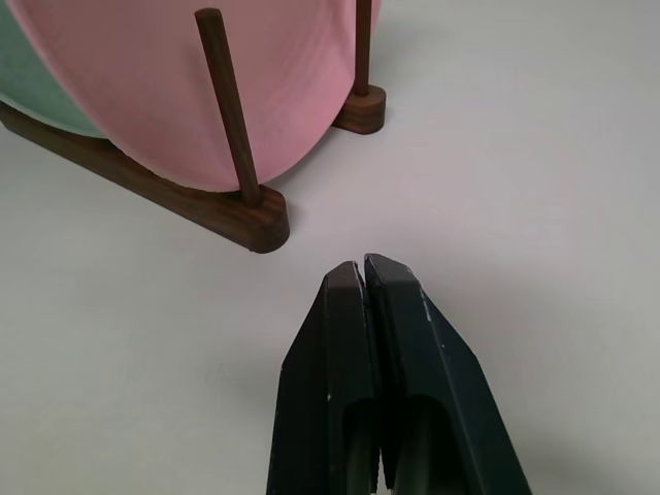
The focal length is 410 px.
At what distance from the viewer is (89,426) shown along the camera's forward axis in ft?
0.475

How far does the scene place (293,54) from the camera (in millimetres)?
215

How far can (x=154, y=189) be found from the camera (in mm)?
203

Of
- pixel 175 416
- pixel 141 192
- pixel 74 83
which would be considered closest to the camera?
pixel 74 83

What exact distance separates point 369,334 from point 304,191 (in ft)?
0.497

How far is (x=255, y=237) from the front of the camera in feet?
0.603

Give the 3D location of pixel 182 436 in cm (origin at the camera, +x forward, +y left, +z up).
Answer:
(14.1, 5.0, -6.6)

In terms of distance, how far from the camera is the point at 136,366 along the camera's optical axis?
158 mm

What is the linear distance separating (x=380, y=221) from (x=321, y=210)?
3.0 cm

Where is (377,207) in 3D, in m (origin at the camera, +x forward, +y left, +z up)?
(0.206, -0.026, 0.020)

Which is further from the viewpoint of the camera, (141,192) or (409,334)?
(141,192)

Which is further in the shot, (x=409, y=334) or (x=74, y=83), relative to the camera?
(x=74, y=83)

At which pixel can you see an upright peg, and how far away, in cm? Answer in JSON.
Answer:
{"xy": [228, 108], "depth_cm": 14.7}

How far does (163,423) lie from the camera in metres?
0.144

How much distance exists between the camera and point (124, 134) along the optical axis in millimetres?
123

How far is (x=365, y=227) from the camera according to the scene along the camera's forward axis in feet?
0.651

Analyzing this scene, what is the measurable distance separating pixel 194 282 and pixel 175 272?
11mm

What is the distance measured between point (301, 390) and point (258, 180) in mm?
145
